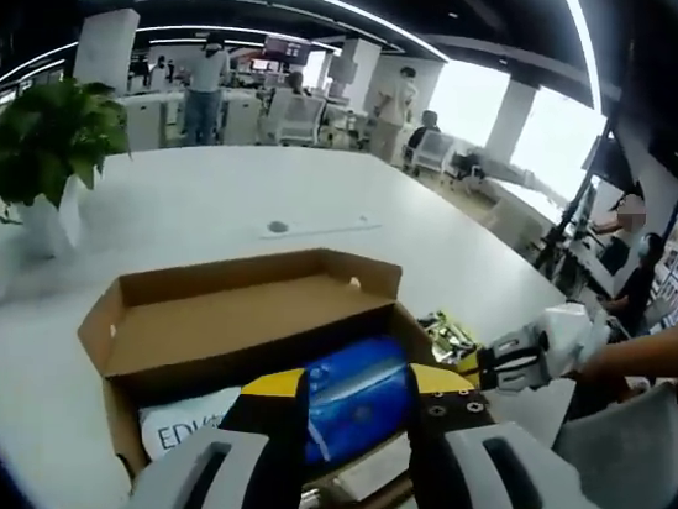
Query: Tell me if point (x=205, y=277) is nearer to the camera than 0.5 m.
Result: yes
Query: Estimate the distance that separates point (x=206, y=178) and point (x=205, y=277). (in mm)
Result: Just about 425 mm.
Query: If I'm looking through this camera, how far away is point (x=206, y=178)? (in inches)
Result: About 23.9 in.
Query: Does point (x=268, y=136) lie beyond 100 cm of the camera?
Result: yes
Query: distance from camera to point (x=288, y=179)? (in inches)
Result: About 27.9 in from the camera.
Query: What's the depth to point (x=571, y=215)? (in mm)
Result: It's 744 mm away.
